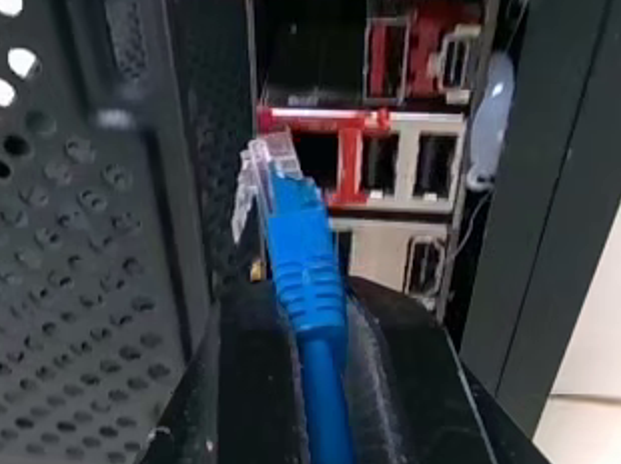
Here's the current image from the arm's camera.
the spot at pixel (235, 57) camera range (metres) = 0.119
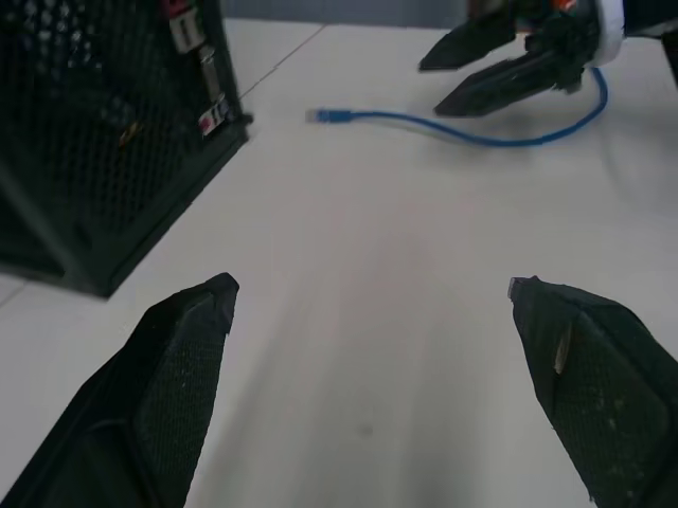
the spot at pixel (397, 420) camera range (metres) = 0.181
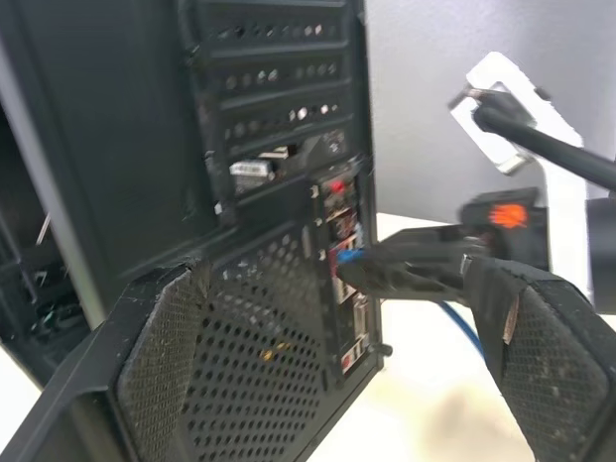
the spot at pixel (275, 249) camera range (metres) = 0.204
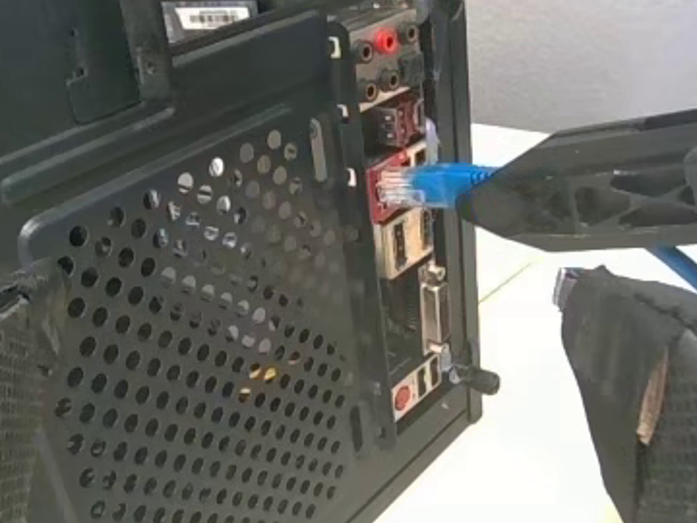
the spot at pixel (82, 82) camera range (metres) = 0.159
